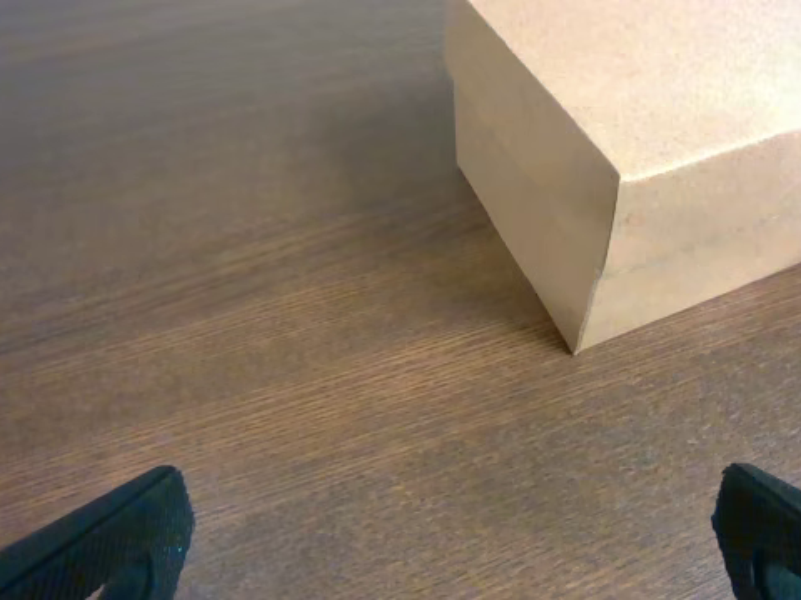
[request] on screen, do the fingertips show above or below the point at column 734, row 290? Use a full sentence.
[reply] In the shot, the fingertips are below the point at column 734, row 290.
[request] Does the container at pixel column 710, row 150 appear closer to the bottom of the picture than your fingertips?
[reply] No.
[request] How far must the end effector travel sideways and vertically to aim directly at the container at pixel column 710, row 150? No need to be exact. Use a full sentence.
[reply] Pointing the fingers straight at the container at pixel column 710, row 150 calls for a shift of 7 cm right and 4 cm up.
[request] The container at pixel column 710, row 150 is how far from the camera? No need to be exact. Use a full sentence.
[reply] The z-distance from the camera to the container at pixel column 710, row 150 is 15 cm.
